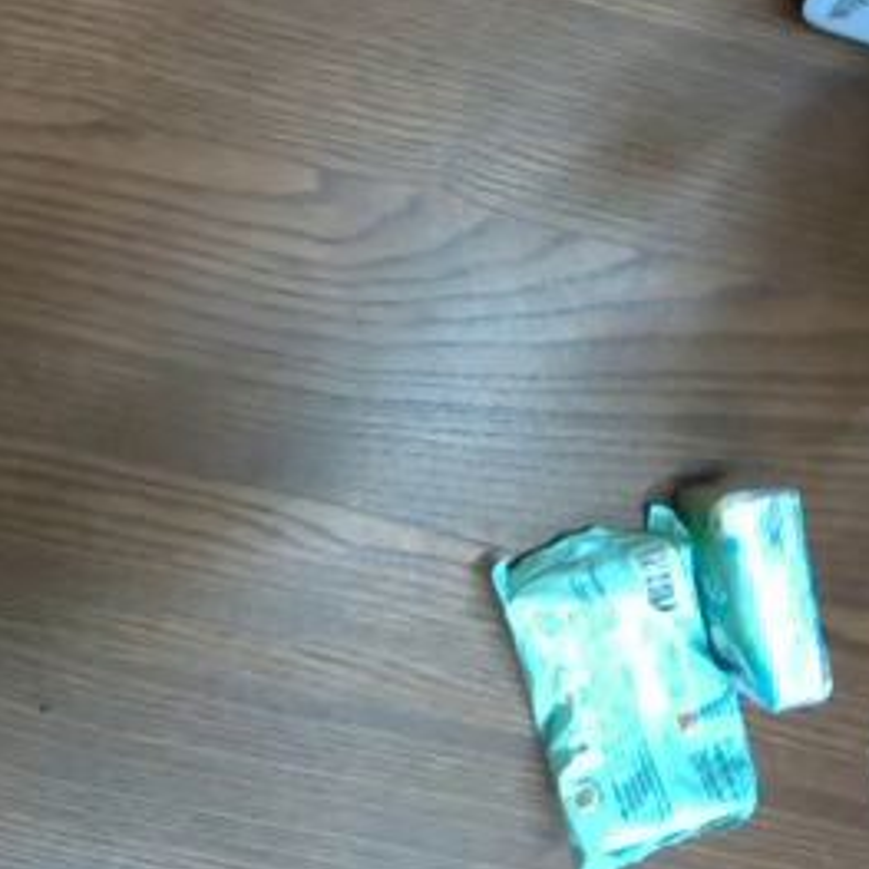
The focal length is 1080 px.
Determine the length of the packet seen at x=632, y=695. Tell me briefly.
It measures roughly 11.3 centimetres.
Edge to edge, how wide is the packet seen at x=632, y=695? Tell me briefly.
6.7 centimetres, roughly.
What's the distance to the packet seen at x=632, y=695 from the camera position? Tell me briefly.
That's 38.6 centimetres.
